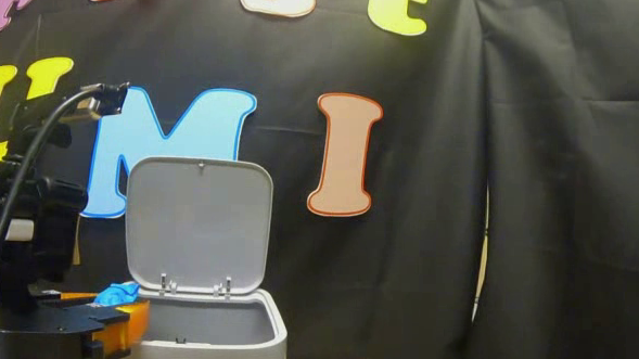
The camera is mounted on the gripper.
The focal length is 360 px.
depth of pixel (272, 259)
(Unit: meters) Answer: 0.702 m
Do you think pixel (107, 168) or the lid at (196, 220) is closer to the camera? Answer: the lid at (196, 220)
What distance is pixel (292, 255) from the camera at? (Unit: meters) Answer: 0.720 m
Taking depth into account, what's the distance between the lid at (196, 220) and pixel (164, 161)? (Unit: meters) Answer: 0.099 m
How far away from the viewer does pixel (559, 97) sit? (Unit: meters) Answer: 0.629 m
